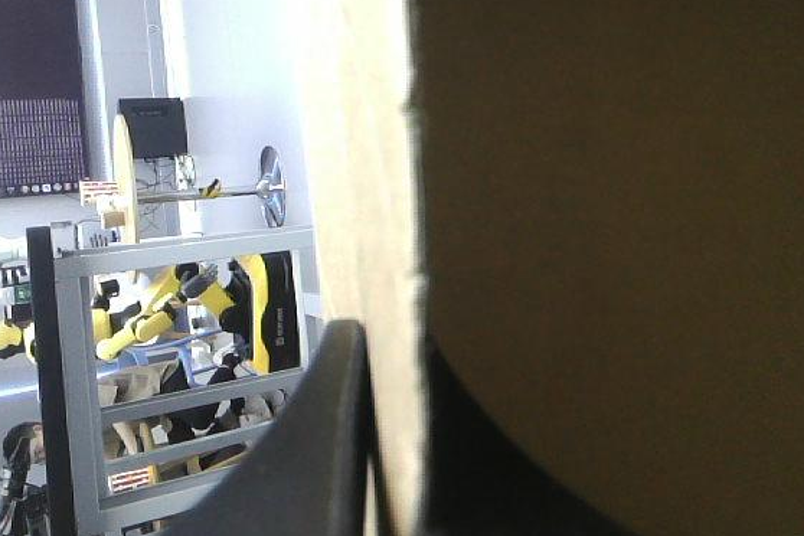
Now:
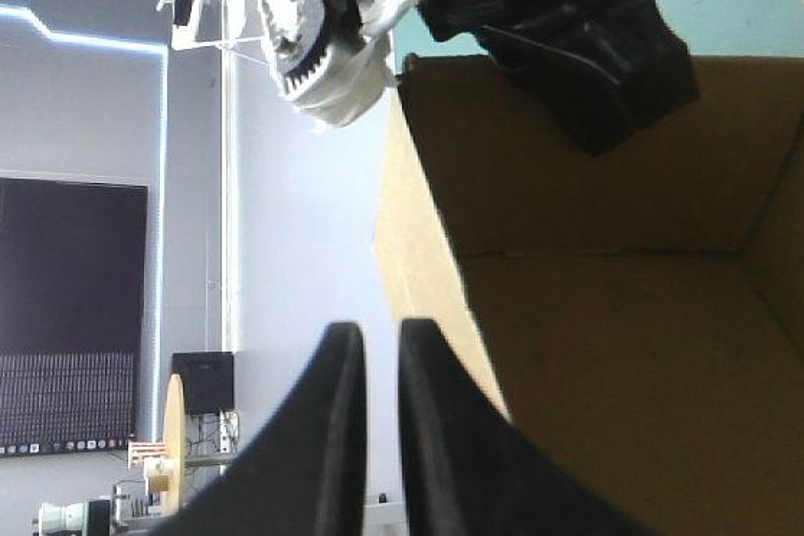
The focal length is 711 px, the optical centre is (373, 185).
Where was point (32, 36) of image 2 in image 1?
out of view
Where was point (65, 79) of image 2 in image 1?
out of view
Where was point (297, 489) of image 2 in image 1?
on the gripper
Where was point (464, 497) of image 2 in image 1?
on the gripper
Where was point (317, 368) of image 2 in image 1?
on the gripper
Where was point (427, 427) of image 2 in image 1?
on the gripper
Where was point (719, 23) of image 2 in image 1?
out of view
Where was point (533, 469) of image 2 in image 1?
on the gripper
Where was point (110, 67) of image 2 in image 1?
out of view
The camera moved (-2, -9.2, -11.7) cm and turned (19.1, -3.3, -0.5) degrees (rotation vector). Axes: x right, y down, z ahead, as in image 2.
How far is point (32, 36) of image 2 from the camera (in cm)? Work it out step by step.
Match in image 1: out of view, so can't triangulate
Depth by eye ≈ 355.3 cm
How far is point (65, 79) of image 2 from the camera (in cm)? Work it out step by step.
Match in image 1: out of view, so can't triangulate
Depth by eye ≈ 354.2 cm
